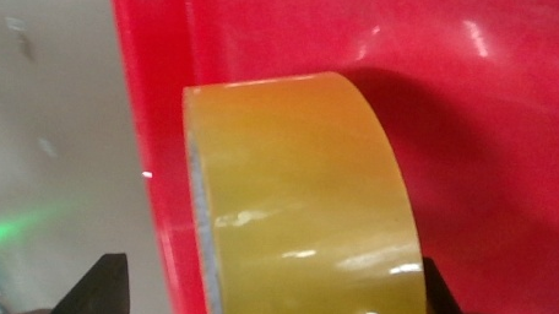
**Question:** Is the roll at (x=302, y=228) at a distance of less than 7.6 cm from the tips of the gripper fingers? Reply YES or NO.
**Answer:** YES

